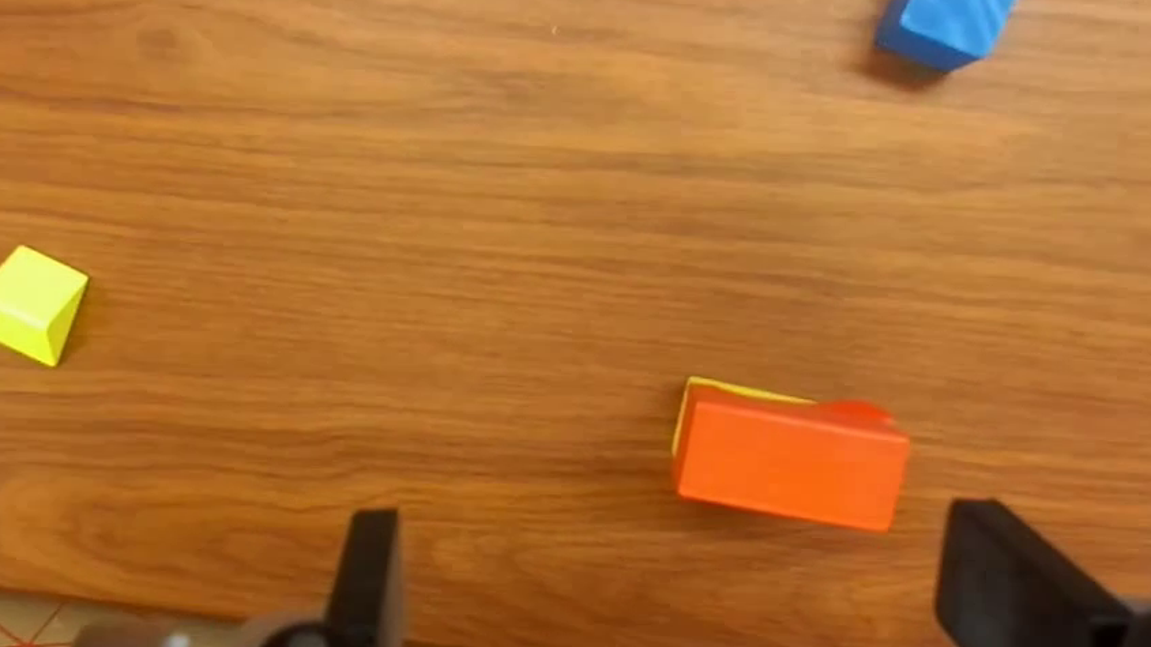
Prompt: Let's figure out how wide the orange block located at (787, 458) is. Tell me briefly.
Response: 38 mm, roughly.

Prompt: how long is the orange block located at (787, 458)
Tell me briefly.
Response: Maybe 71 mm.

